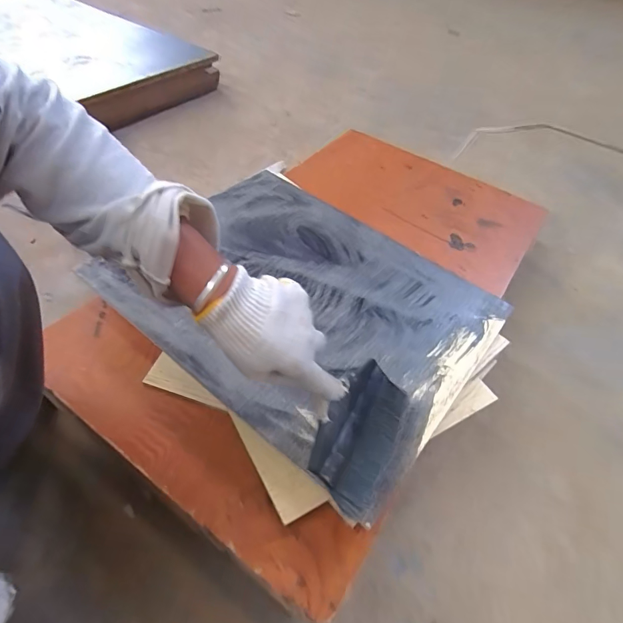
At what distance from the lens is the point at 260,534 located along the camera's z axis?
0.45m

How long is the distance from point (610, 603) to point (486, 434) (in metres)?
0.26

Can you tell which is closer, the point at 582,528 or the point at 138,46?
the point at 582,528

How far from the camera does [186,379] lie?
553 mm

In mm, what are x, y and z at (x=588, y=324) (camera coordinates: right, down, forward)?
(596, 29, 876)

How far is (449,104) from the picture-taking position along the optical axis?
152.2cm

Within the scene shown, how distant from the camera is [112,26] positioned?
134.0 centimetres

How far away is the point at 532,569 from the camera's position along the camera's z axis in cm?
55.5

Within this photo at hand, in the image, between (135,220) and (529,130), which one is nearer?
(135,220)

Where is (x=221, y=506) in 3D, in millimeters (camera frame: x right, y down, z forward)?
(-109, 235, 464)

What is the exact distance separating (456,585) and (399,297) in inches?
16.51

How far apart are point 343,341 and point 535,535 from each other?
40.5 cm

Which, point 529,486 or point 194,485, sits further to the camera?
point 529,486

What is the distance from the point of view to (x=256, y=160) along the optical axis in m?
1.18

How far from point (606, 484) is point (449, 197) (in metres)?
0.65

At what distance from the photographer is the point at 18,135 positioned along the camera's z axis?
0.986 ft

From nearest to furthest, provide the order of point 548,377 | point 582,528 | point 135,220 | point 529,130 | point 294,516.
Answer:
point 135,220, point 294,516, point 582,528, point 548,377, point 529,130

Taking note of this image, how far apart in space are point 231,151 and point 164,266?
0.99m

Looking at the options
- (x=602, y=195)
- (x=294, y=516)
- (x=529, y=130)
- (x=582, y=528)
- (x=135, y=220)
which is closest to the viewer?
(x=135, y=220)

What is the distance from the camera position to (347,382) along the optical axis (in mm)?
471

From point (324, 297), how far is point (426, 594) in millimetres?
440

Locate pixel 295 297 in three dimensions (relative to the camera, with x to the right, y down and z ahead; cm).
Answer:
(-1.7, -1.3, 39.3)

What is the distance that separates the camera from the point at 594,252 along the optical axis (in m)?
1.02
